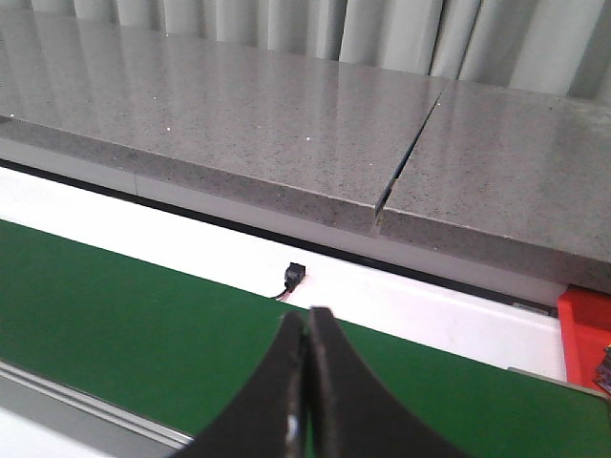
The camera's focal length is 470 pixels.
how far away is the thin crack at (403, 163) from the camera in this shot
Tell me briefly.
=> The depth of the thin crack at (403, 163) is 64.5 cm.
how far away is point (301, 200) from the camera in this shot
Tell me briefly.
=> The depth of point (301, 200) is 57.1 cm.
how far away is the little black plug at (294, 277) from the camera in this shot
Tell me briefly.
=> The depth of the little black plug at (294, 277) is 55.1 cm.
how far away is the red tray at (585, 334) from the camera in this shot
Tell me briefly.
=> The depth of the red tray at (585, 334) is 51.1 cm.
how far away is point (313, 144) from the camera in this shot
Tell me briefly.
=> The depth of point (313, 144) is 66.9 cm.
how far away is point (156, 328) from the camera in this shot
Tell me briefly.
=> The depth of point (156, 328) is 39.8 cm.
